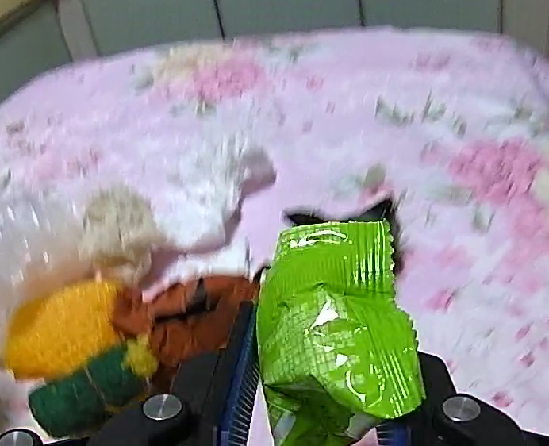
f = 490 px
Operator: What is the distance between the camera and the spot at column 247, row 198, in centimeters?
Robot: 34.5
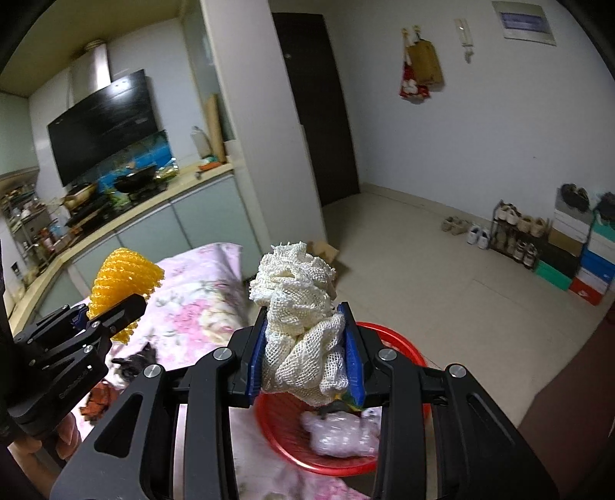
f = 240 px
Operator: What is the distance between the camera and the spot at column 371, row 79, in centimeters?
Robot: 160.7
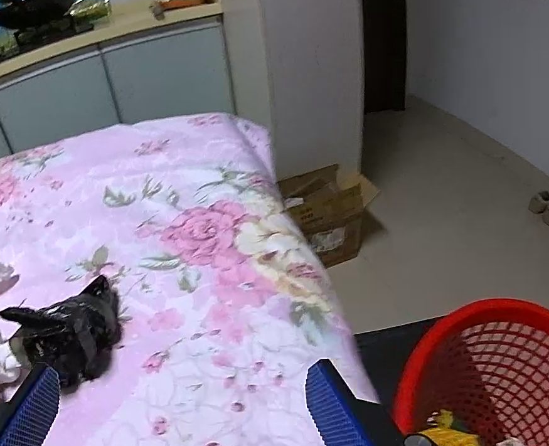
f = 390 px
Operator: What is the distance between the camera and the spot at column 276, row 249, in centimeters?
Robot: 28.7
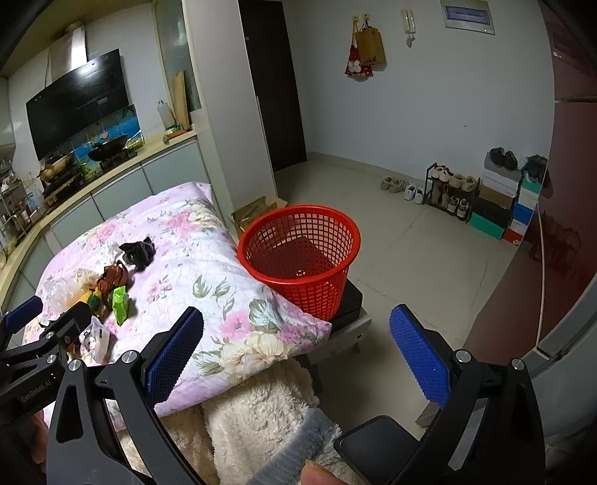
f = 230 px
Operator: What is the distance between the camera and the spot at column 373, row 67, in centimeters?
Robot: 140.5
